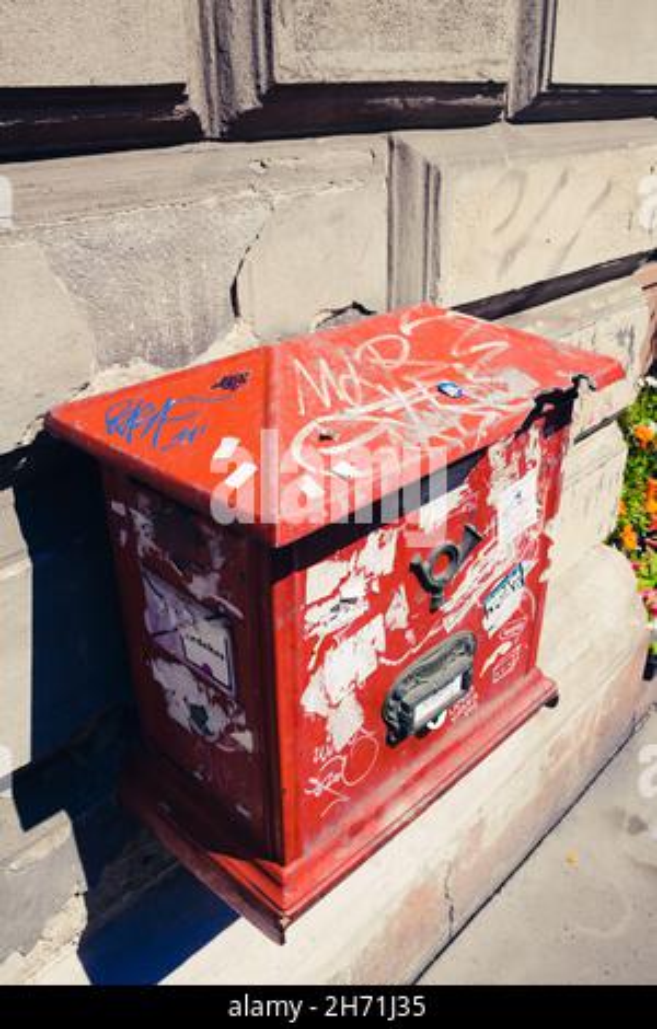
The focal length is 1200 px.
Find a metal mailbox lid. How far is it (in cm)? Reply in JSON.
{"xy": [327, 414], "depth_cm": 115.4}
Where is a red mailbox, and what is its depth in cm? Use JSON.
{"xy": [329, 585], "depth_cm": 113.3}
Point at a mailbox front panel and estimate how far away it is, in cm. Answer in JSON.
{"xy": [421, 640], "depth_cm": 127.8}
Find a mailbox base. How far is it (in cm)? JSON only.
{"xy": [323, 863], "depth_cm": 126.4}
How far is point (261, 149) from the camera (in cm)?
134.2
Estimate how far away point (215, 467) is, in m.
1.07
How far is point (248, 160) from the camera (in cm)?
133.4
